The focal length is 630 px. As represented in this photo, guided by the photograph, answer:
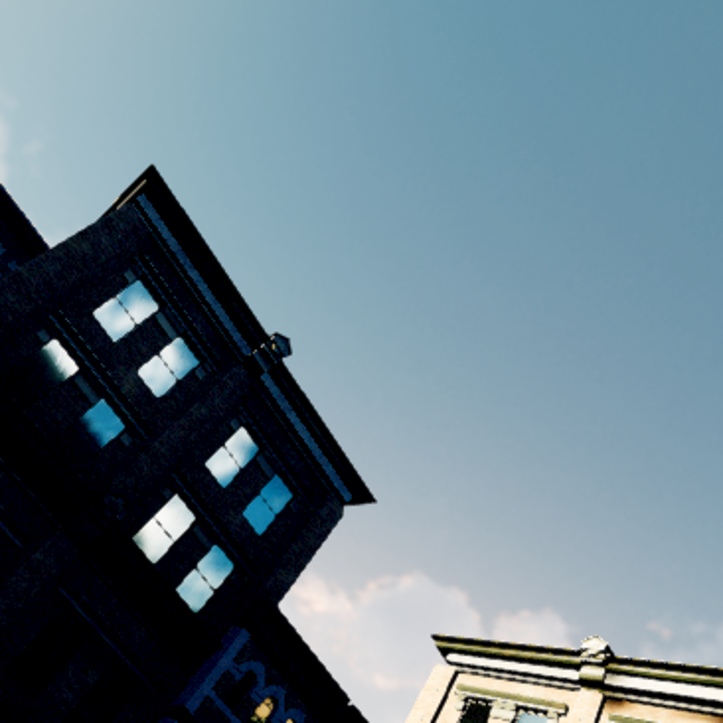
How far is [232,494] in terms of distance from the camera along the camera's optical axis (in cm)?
1699

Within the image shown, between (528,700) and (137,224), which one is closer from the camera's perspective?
(137,224)

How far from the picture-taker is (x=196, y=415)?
1650 cm

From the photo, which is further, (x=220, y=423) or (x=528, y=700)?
(x=528, y=700)

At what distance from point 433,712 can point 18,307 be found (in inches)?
697

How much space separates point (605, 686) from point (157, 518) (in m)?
13.8

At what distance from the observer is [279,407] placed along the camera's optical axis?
61.3 feet

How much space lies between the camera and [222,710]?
14265 millimetres

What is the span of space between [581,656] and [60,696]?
587 inches

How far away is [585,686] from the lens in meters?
18.7

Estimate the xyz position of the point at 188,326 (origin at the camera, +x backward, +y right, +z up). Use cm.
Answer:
(-1702, -481, 91)

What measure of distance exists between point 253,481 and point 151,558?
152 inches

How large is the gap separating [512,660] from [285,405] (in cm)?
1131

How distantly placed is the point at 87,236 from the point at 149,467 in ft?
19.5

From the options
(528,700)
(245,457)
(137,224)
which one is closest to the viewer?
(137,224)

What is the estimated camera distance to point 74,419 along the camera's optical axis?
1419cm

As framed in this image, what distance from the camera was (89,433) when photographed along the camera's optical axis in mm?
14435

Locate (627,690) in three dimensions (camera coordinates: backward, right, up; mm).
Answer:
(-18166, 7382, -9387)

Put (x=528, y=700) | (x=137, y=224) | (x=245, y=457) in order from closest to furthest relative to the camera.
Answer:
(x=137, y=224), (x=245, y=457), (x=528, y=700)

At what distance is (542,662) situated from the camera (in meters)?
20.0

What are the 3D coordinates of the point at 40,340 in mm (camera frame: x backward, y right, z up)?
(-13973, -7539, 496)

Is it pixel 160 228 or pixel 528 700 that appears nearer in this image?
pixel 160 228

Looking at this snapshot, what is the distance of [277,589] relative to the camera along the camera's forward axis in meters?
17.0
